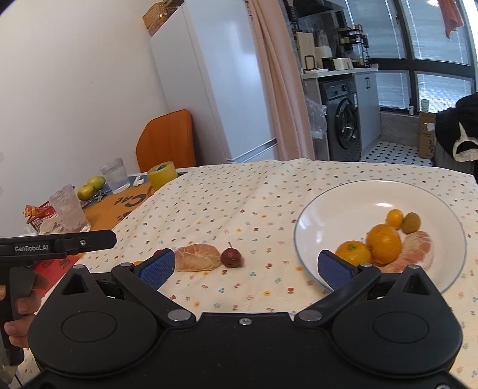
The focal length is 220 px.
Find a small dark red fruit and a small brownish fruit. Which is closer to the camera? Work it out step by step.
Small dark red fruit: at (231, 258), depth ≈ 26.0 cm
Small brownish fruit: at (411, 222), depth ≈ 21.4 cm
Depths: 21.4 < 26.0
Closer: small brownish fruit
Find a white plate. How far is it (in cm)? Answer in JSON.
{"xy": [344, 206], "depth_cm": 28.3}
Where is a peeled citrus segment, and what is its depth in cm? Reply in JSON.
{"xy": [196, 261], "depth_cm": 27.7}
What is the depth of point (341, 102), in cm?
154.5
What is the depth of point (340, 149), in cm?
167.1
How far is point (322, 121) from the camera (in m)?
1.38
